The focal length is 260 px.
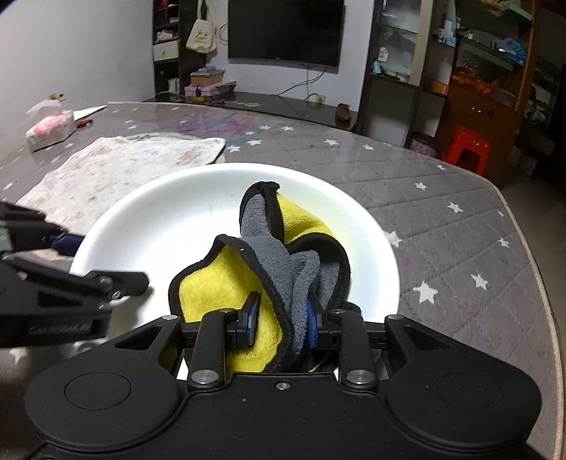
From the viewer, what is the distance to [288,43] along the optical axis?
1807 mm

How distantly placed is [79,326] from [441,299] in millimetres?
250

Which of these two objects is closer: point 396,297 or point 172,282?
point 396,297

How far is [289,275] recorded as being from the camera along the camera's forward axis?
0.124m

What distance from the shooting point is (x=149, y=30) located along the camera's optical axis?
1.715 meters

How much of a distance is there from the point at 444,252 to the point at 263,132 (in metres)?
0.344

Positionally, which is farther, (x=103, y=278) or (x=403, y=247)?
(x=403, y=247)

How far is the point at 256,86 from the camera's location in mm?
2210

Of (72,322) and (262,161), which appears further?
(262,161)

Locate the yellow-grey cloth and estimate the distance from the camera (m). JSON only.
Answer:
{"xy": [262, 262], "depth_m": 0.121}

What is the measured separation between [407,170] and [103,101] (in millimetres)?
2424

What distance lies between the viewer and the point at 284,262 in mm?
132

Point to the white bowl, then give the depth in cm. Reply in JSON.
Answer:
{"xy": [183, 208], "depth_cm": 23.3}

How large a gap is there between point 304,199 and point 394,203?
13.2cm

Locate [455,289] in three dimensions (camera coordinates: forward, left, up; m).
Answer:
(0.201, -0.158, -0.050)

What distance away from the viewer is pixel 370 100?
5.927 ft

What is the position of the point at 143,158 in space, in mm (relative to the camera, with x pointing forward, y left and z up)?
(351, 213, 116)

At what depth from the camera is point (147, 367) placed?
0.054m

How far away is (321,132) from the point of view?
0.459 meters
